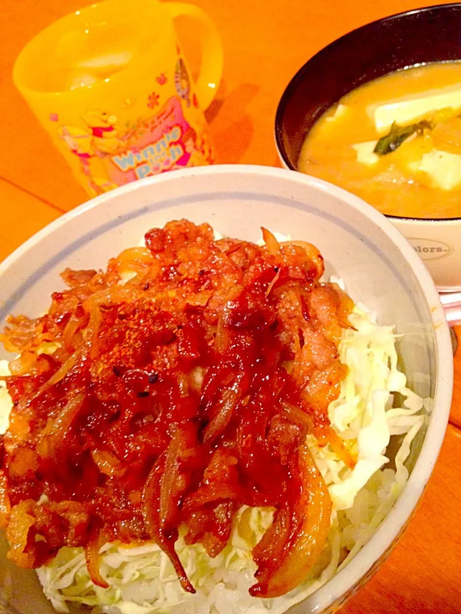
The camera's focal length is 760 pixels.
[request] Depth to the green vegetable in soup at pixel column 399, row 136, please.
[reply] 39.1 centimetres
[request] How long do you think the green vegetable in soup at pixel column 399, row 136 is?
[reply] 3.2 centimetres
